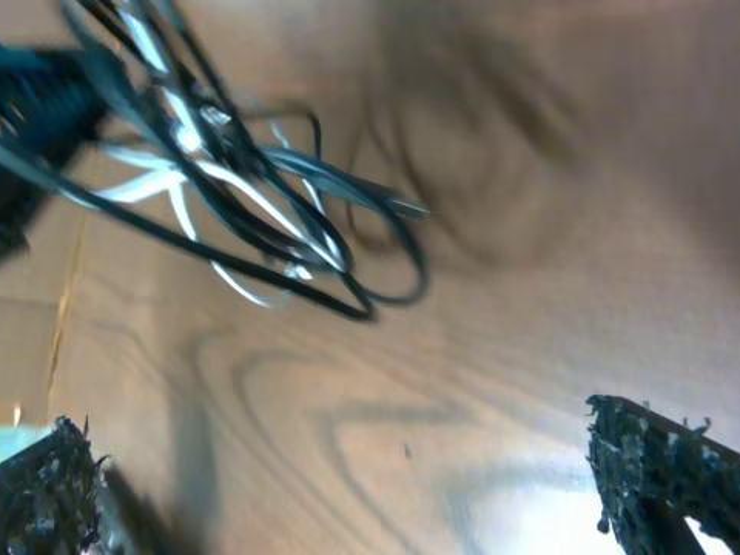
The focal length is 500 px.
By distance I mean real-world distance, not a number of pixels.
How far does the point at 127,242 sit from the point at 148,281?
111 millimetres

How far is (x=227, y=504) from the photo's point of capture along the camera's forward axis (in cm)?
36.8

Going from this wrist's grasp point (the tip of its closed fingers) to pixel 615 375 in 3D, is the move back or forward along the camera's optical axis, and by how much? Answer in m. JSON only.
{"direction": "forward", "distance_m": 0.100}

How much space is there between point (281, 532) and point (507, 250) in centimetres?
23.0

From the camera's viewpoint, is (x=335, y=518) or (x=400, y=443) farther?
(x=335, y=518)

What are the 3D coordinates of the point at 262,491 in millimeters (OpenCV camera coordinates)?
(-74, 147, 338)

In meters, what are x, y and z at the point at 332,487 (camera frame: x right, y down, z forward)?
(-0.023, 0.123, 0.291)

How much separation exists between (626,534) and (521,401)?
0.138 m

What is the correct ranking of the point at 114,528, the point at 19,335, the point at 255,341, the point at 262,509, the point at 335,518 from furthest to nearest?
the point at 19,335, the point at 114,528, the point at 255,341, the point at 262,509, the point at 335,518

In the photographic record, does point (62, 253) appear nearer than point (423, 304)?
No

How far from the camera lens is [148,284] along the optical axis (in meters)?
0.550

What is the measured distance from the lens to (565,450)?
20.3cm

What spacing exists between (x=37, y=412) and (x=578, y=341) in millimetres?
911

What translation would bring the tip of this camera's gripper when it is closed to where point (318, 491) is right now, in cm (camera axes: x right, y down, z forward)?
(-2.3, 9.4, 20.5)

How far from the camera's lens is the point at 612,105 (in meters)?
0.210

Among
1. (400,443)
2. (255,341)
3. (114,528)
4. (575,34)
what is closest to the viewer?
(575,34)

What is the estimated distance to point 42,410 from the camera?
0.811 metres

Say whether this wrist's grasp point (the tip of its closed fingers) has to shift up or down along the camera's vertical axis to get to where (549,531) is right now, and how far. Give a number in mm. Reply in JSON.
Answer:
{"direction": "down", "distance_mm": 65}

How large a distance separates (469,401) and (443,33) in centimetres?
20.0

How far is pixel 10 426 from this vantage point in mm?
781

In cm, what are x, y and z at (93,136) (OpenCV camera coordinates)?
(-10.8, -5.5, 18.6)

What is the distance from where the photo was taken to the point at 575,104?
222 millimetres

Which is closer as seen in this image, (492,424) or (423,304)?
(492,424)

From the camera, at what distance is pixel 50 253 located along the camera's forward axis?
78.9 centimetres

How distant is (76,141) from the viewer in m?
0.181

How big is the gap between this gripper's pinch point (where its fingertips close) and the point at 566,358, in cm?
14.3

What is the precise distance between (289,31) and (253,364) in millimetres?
274
